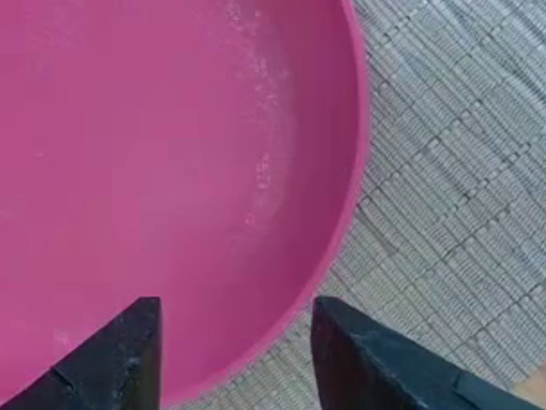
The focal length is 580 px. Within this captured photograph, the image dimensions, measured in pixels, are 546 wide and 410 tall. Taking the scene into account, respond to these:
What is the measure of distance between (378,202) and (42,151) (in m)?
0.12

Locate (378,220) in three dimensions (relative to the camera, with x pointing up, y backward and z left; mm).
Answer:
(-5, -197, -33)

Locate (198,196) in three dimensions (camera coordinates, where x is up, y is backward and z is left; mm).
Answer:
(3, -198, 26)

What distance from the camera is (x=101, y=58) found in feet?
0.67

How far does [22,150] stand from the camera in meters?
0.21

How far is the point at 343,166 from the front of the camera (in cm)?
18.2

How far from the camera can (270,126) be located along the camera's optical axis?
0.644 feet

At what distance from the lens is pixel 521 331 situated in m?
0.19

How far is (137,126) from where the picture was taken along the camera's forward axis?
0.20m

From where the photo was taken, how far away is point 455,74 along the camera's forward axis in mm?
194

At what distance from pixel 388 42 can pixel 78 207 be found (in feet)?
0.39

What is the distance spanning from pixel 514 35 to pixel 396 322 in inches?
3.80

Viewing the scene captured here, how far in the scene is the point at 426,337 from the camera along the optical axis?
195 mm

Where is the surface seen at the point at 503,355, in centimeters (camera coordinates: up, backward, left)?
(-4.7, -19.2, -7.2)

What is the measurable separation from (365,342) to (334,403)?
0.052 ft

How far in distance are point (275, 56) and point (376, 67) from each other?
3.3 centimetres

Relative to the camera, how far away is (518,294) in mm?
192
